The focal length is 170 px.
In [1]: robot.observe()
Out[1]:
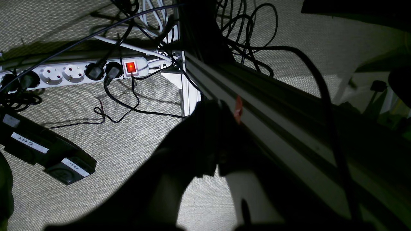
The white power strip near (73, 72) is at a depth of 40.1 centimetres.
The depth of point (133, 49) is 42.3 centimetres.
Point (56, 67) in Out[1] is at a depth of 38.8 centimetres.
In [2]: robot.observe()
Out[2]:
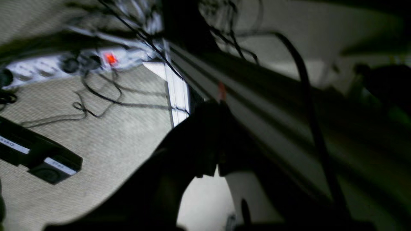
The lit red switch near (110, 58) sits 40.3 centimetres from the camera.
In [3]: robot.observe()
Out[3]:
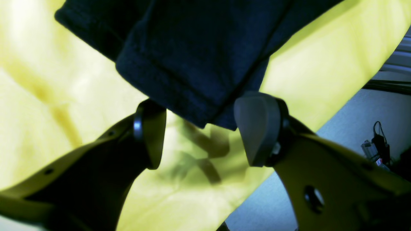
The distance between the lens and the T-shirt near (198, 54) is 13.0 centimetres.
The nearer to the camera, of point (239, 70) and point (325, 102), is point (239, 70).
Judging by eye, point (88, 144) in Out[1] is 51.8 centimetres from the camera.
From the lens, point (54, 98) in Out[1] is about 43.8 centimetres away.
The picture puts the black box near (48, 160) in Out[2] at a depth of 45.7 centimetres.
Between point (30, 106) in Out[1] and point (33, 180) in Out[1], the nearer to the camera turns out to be point (30, 106) in Out[1].
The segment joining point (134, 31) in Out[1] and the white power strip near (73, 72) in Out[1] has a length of 17.1 centimetres.
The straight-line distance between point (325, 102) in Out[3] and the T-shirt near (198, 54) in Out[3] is 12.3 centimetres.
